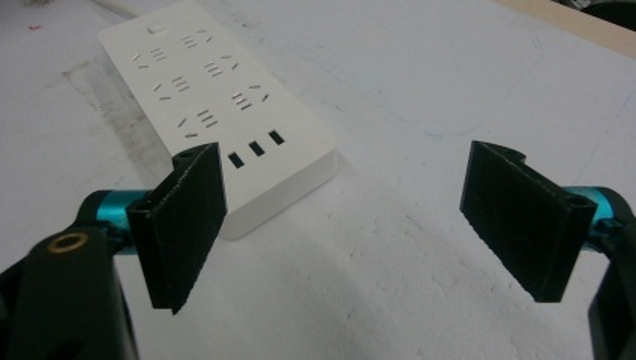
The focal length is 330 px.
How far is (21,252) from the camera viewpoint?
189mm

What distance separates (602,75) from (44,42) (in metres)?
0.497

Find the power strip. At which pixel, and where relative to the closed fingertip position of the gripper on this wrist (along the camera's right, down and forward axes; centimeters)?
(218, 98), offset (-7.5, -6.1, 10.5)

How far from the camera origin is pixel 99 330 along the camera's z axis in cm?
4.8

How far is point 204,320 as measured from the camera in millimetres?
167

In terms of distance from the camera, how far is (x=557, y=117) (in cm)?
24.3

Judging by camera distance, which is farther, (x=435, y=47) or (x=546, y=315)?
(x=435, y=47)

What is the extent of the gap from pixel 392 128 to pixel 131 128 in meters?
0.194

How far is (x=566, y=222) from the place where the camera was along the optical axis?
0.072m

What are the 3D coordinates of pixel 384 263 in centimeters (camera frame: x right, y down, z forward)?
(3.8, 4.7, 18.2)

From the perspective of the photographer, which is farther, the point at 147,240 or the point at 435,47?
the point at 435,47

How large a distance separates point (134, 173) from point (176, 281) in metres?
0.169

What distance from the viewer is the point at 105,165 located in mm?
224

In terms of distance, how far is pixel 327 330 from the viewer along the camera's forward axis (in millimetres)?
163

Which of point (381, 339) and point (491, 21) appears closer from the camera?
point (381, 339)

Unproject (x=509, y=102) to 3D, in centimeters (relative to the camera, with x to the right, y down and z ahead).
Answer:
(14.9, -6.0, 25.2)

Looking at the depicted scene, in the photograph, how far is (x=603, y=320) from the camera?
6.4 cm

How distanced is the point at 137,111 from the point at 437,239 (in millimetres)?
236
